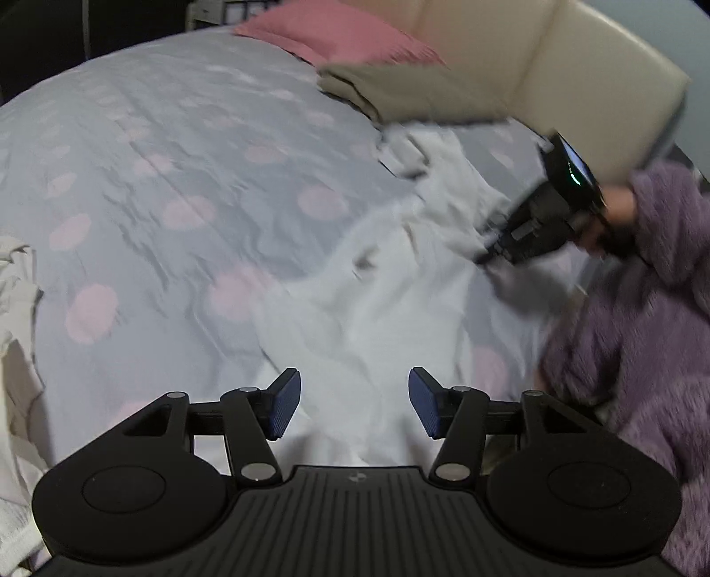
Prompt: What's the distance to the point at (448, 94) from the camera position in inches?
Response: About 27 inches

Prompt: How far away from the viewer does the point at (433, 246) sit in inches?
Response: About 17 inches

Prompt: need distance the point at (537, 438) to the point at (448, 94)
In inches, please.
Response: About 33 inches

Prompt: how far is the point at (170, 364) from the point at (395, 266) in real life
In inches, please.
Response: About 11 inches

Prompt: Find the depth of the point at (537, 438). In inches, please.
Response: About 3 inches

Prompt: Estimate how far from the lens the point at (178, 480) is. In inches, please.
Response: About 2 inches

